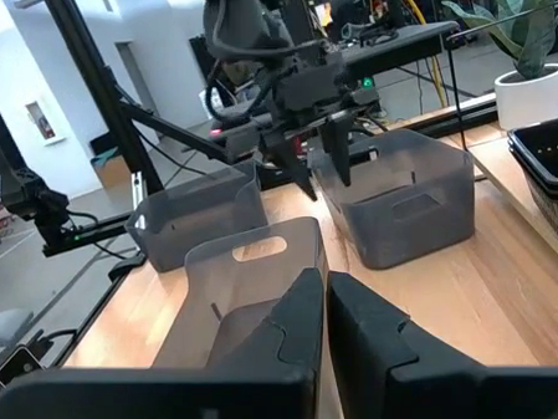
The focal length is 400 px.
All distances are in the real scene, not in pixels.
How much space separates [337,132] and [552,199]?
23.7 cm

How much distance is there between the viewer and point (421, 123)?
758 mm

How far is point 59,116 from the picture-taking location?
4.33m

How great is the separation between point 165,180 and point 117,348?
48.1cm

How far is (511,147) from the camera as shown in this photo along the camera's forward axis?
0.31 meters

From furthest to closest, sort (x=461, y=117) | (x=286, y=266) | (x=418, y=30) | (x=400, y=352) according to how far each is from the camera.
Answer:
1. (x=418, y=30)
2. (x=461, y=117)
3. (x=286, y=266)
4. (x=400, y=352)

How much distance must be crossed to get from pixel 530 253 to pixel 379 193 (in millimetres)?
247

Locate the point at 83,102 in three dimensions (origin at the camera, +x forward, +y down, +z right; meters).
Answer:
(4.510, -1.183, -2.158)

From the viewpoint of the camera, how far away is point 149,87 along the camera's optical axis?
4.38 m

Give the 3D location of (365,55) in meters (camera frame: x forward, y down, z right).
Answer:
(1.067, -0.410, 0.232)

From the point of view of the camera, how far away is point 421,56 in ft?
3.50

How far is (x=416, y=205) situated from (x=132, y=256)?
49.1 cm

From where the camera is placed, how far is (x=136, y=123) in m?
0.80

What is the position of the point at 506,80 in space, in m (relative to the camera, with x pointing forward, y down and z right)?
(0.629, -0.206, 0.363)

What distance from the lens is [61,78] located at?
14.255ft

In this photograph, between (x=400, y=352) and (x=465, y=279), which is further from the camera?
(x=465, y=279)

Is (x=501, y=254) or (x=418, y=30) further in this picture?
(x=418, y=30)

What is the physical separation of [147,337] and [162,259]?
0.529ft

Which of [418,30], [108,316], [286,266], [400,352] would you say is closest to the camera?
[400,352]

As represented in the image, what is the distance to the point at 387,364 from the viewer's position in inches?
2.35

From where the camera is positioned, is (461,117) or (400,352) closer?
(400,352)

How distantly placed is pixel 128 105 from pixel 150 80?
396.4 centimetres

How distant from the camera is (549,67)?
60.3 centimetres
